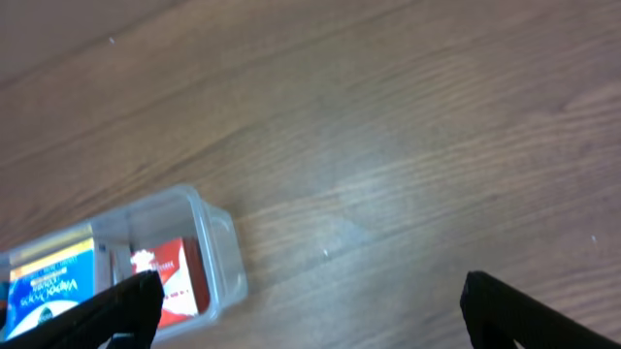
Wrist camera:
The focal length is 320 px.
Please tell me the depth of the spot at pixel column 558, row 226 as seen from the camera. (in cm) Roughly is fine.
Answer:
Roughly 32 centimetres
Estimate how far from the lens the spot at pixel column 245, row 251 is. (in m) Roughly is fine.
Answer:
Roughly 0.38 metres
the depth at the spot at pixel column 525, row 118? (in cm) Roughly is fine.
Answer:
Roughly 35 centimetres
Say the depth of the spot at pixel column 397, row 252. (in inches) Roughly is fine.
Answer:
Roughly 14 inches
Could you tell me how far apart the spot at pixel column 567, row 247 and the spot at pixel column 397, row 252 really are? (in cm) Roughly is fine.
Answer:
Roughly 16 centimetres
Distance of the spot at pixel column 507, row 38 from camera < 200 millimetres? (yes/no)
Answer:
No
